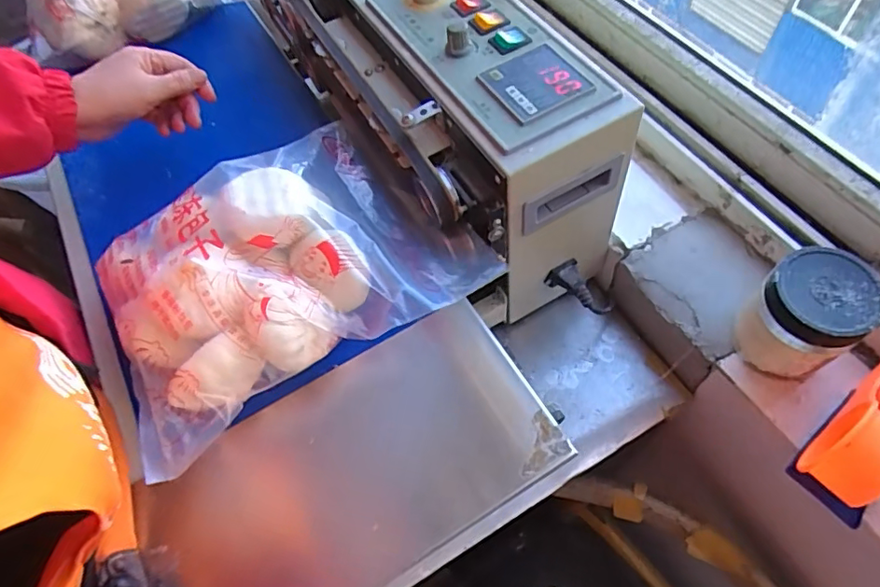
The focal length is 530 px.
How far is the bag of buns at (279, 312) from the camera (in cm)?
42.9
